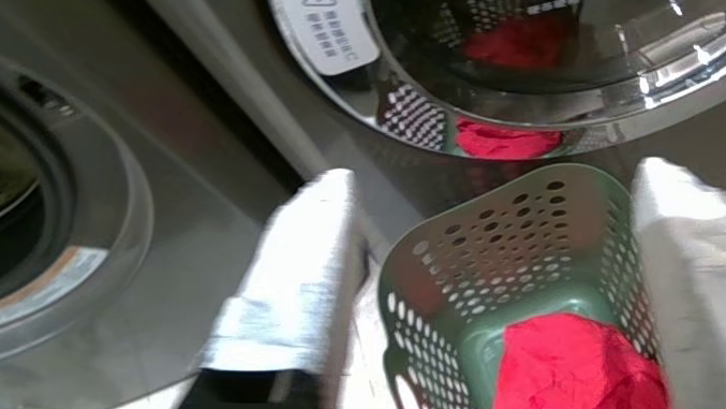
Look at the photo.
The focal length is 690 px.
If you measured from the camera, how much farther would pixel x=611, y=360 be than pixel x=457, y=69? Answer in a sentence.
The gap is 11.6 in.
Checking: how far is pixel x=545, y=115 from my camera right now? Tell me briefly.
Depth: 22.7 in.
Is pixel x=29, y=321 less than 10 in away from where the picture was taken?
No.
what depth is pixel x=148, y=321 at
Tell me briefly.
Approximately 32.0 in.
